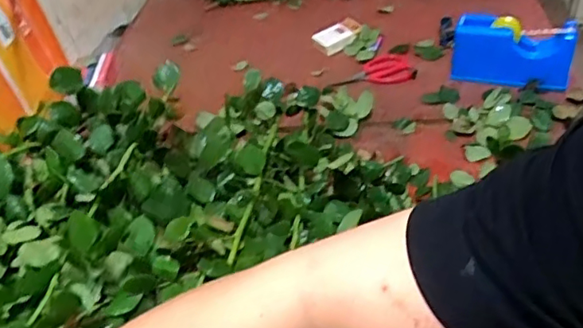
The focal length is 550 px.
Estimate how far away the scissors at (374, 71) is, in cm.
101.9
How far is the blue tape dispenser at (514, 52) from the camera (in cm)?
94.6
